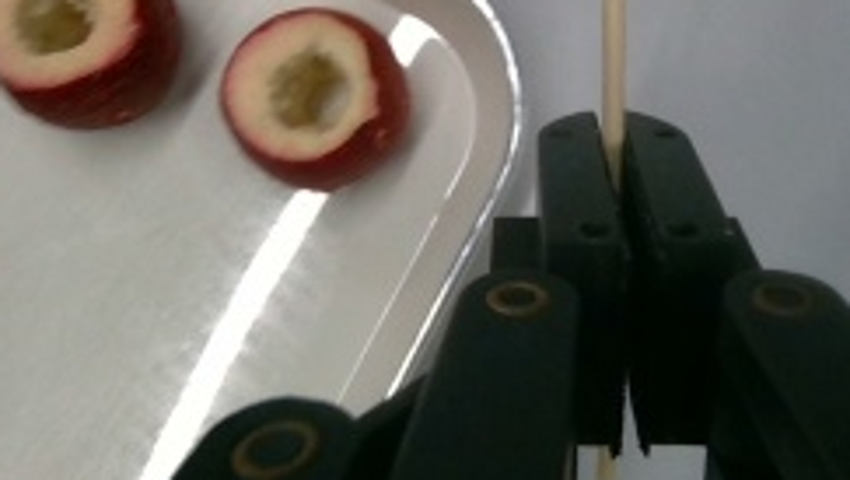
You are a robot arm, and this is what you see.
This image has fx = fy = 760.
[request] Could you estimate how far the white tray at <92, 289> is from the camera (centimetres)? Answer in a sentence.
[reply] From the lens, the white tray at <92, 289> is about 13.7 centimetres away.
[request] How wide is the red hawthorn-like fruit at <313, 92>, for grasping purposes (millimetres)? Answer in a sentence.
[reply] Width-wise, the red hawthorn-like fruit at <313, 92> comes in at 29 millimetres.
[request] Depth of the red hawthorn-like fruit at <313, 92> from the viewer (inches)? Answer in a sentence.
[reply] In camera coordinates, the red hawthorn-like fruit at <313, 92> has a depth of 5.0 inches.
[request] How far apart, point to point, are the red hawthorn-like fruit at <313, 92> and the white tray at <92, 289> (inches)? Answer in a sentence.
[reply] The real-world distance between the red hawthorn-like fruit at <313, 92> and the white tray at <92, 289> is approximately 2.2 inches.
